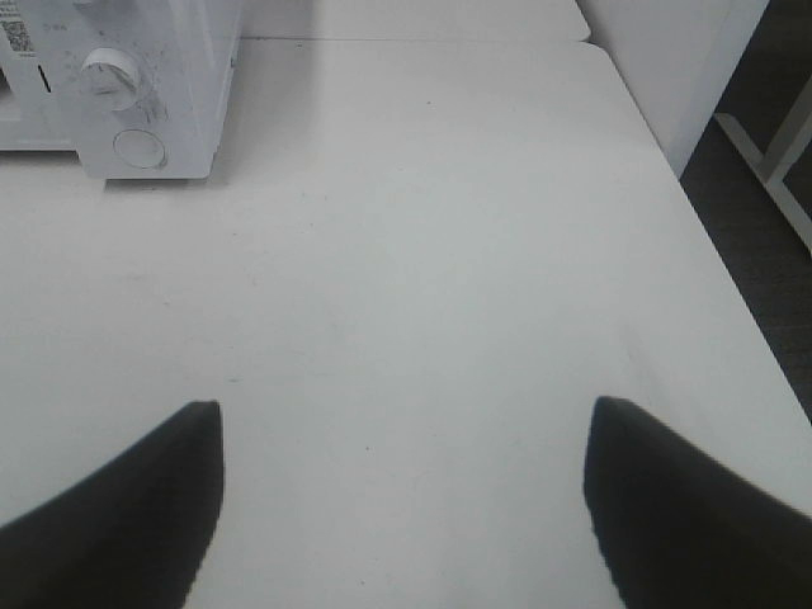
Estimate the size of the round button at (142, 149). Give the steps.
Physical span ≈ 3.6 cm
Edge pixels: (114, 149), (164, 149)
Span in pixels = 164 − 114 = 50 px
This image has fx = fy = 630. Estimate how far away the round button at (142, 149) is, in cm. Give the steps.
Depth = focal length × physical span / span in pixels = 630 × 3.6 / 50 = 45.4 cm
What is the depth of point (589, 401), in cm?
41.3
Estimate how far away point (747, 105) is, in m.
2.00
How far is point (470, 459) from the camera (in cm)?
38.2
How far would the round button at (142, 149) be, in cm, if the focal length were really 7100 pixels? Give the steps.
Depth = focal length × physical span / span in pixels = 7100 × 3.6 / 50 = 511.2 cm
